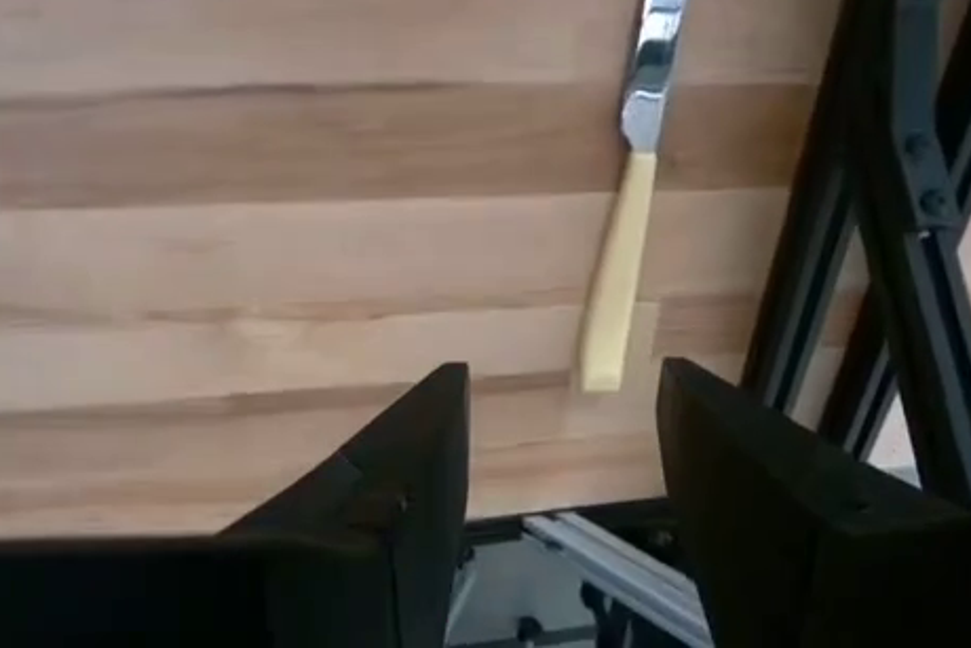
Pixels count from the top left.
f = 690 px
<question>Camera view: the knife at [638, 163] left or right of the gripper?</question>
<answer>Right</answer>
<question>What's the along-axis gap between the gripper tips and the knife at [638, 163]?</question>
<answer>Approx. 6.7 inches</answer>
